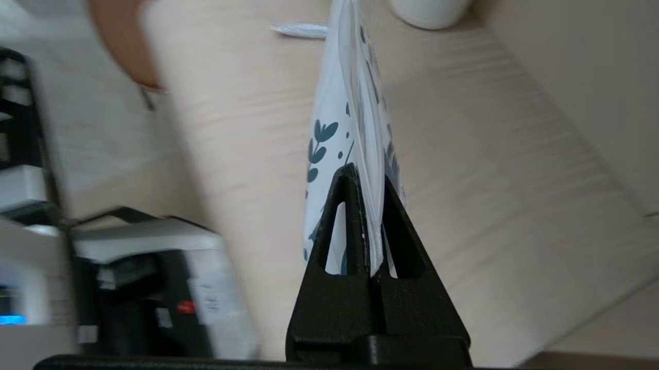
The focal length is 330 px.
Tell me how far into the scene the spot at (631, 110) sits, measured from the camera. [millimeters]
292 mm or so.
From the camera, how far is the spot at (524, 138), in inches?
Estimated at 13.0 in.
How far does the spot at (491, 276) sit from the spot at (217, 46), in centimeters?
Roughly 33.7 cm in a straight line.
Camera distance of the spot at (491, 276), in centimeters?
The spot at (491, 276) sits about 27.1 cm away.
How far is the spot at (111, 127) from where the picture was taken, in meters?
1.190 m from the camera.
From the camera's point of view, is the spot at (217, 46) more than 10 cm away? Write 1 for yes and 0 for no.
1
